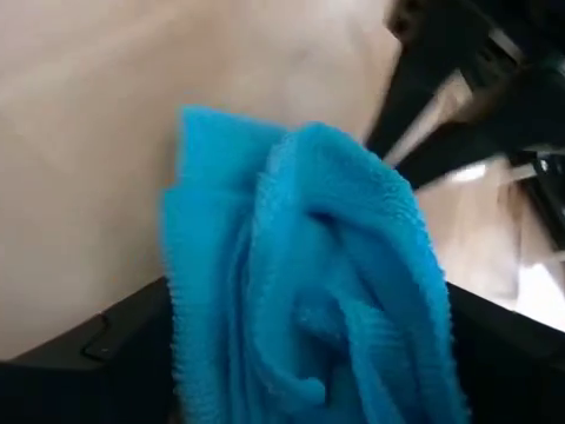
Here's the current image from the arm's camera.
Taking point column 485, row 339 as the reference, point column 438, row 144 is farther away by 54 millimetres.
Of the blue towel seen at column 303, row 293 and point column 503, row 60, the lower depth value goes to the blue towel seen at column 303, row 293.
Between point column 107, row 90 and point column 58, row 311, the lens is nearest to point column 58, row 311.
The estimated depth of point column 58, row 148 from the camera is 93 millimetres.
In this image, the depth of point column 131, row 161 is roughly 105 millimetres.
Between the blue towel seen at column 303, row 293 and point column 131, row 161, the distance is 60 millimetres.
